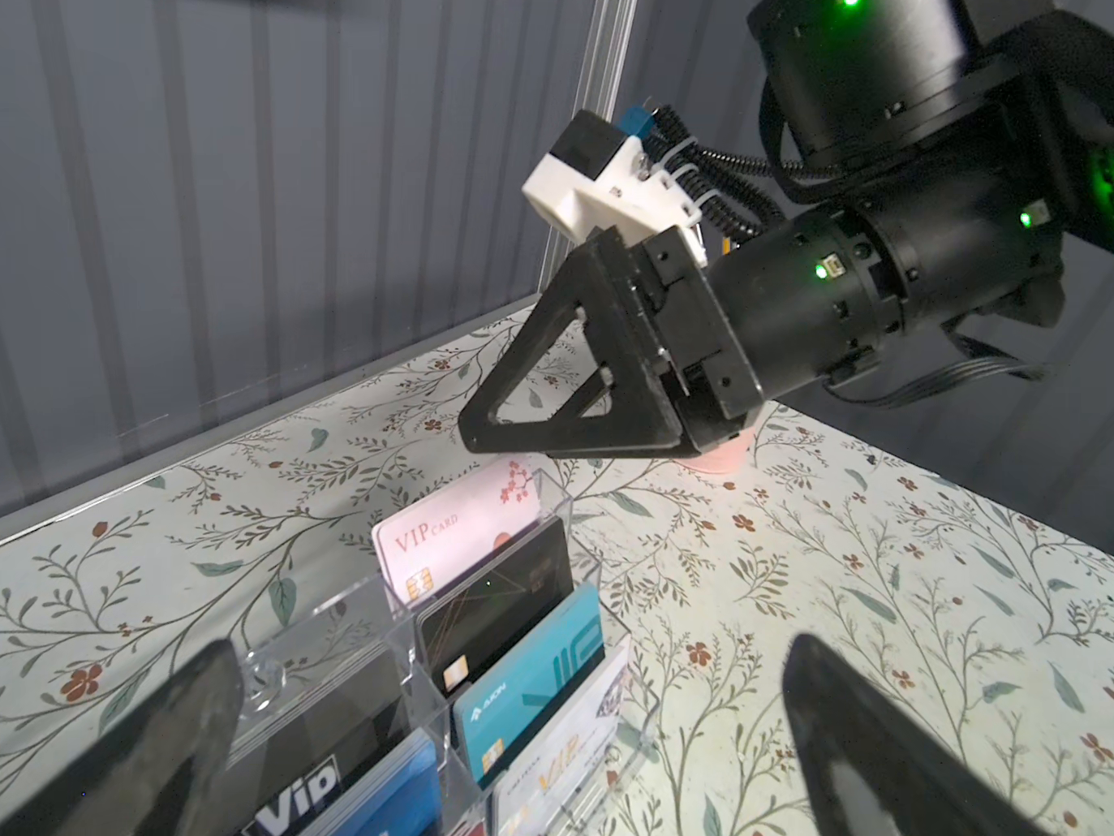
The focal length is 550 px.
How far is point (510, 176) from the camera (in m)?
0.626
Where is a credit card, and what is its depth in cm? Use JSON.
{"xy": [473, 623], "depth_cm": 22.0}
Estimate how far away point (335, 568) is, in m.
0.330
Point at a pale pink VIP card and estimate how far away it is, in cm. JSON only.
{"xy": [440, 535], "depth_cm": 23.2}
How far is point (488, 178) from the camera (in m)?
0.595
